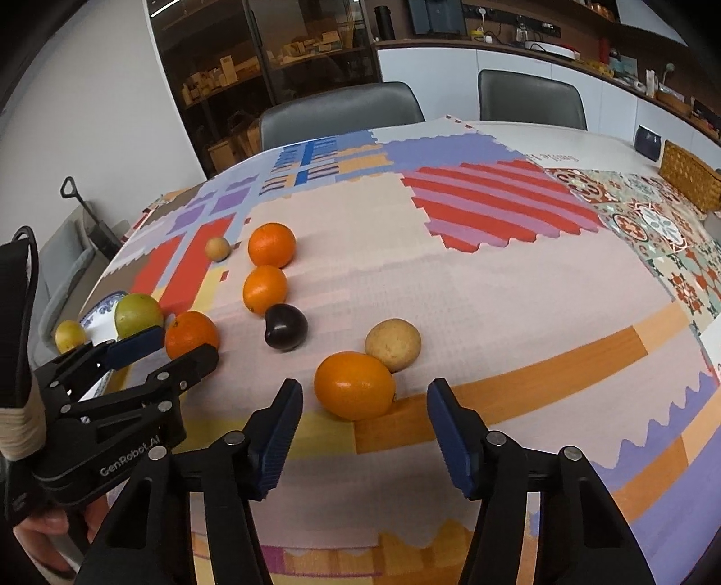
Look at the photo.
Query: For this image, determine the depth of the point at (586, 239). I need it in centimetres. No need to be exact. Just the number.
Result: 18
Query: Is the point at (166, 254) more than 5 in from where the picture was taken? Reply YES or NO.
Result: YES
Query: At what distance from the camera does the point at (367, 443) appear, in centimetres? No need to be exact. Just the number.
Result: 12
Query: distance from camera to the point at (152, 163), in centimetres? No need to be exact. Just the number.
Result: 109
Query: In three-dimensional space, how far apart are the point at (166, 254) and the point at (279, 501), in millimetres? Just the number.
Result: 342
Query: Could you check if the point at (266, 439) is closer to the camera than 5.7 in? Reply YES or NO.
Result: YES
